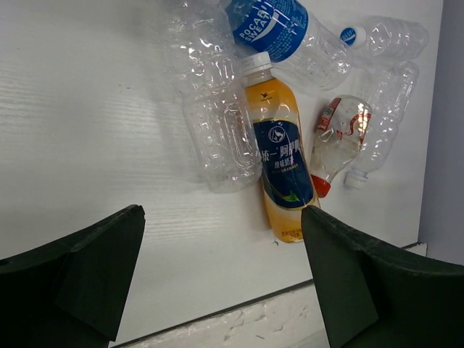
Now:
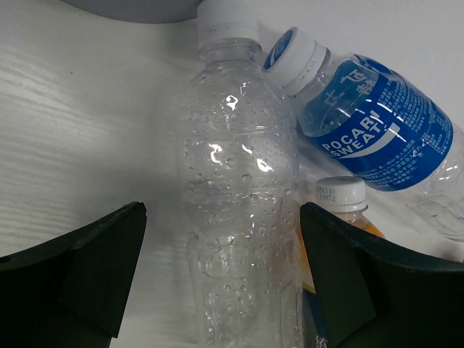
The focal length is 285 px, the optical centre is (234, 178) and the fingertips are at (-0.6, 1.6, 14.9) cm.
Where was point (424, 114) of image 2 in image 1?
[290, 4]
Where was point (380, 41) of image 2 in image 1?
out of view
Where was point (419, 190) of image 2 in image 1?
[297, 55]
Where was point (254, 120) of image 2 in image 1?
[198, 17]
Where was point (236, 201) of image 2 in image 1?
[201, 69]
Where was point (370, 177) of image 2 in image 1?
[270, 52]
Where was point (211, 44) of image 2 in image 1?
out of view
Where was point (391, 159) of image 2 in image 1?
[278, 35]
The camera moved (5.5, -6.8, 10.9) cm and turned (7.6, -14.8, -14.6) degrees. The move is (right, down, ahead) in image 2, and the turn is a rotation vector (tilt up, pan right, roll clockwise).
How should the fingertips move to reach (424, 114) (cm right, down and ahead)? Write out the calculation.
Match in image 1: (290, 4)
Lens distortion: small
Corrected for the turn = (290, 4) rotated by (-7.6, 14.8, 14.6) degrees = (406, 66)
Shift in y = 66 − 114 = -48 px
Pixels from centre = 66 − 178 = -112 px
Depth = (focal length × move down − pixels from centre × move ahead) ÷ shift = (285 × (-6.8) − (-112) × 10.9) ÷ (-48) = (-1938 − (-1220.8)) ÷ (-48) = -717.2 ÷ (-48) = 14.9 cm
Right of the camera ≈ 10.1 cm
Down from the camera ≈ -3.4 cm
Offset = (right, down, depth) − fingertips = (10.1, -3.4, 14.9) − (-0.6, 1.6, 14.9) = (10.7, -5.0, 0.0) cm
Between the fingers? no
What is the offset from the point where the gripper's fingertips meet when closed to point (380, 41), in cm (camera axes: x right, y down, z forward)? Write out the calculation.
Match in image 1: out of view, so can't triangulate
Estimated depth ≈ 21.6 cm
Right of the camera ≈ 11.3 cm
Down from the camera ≈ -10.5 cm
Offset = (right, down, depth) − fingertips = (11.3, -10.5, 21.6) − (-0.6, 1.6, 14.9) = (11.9, -12.1, 6.7) cm
Between the fingers? no
